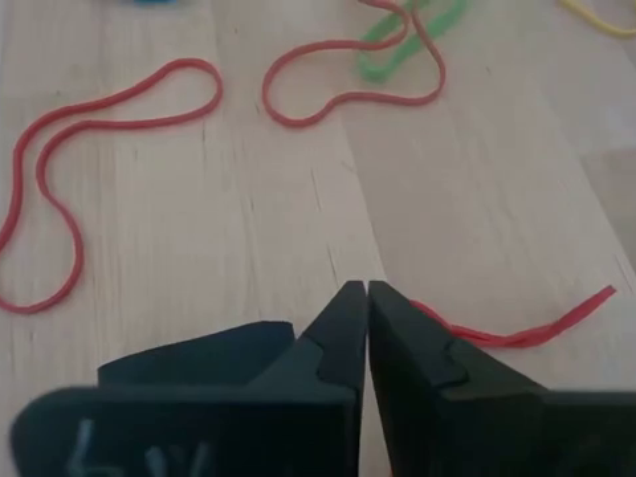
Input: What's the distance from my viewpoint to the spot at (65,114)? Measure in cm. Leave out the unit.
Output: 18.1
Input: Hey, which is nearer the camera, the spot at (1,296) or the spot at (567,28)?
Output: spot at (1,296)
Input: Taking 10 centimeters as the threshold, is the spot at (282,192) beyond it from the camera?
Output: Yes.
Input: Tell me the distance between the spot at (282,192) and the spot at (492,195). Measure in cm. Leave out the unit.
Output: 8.4
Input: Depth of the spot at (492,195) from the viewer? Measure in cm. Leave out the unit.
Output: 17.3
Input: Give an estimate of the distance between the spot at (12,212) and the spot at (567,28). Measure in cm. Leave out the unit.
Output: 26.1
